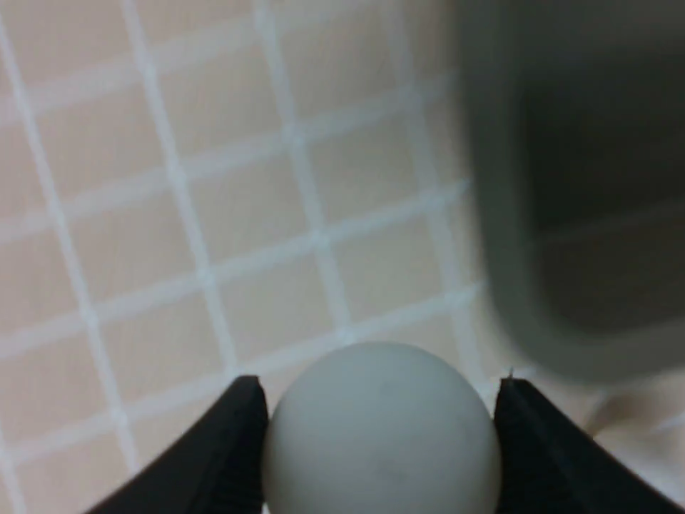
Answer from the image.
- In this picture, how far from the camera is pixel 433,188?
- About 25.7 cm.
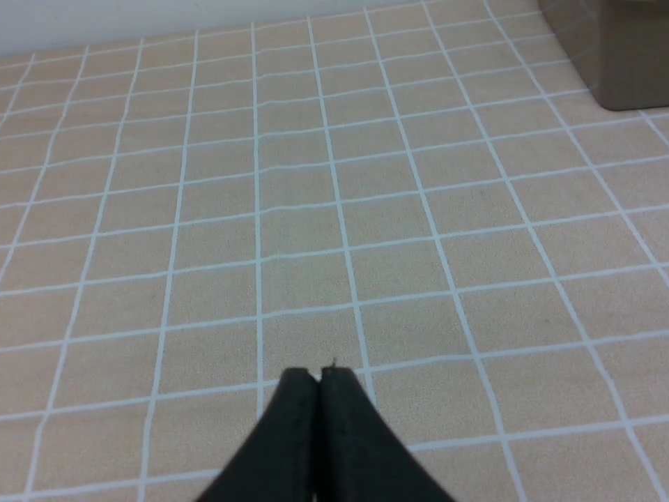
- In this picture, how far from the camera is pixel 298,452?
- About 8.5 cm.
